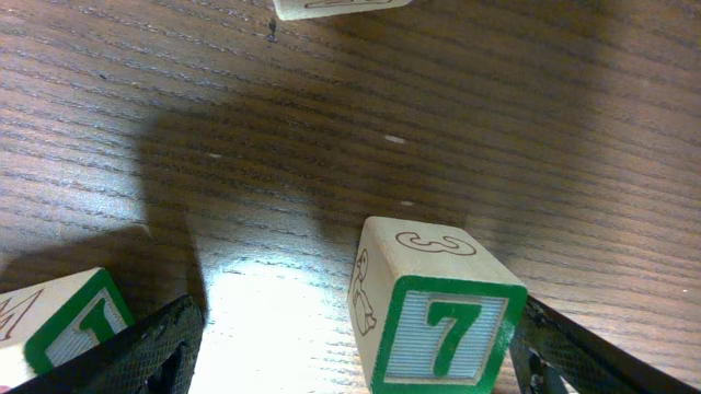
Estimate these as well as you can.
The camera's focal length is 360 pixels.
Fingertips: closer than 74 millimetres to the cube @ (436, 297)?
Yes
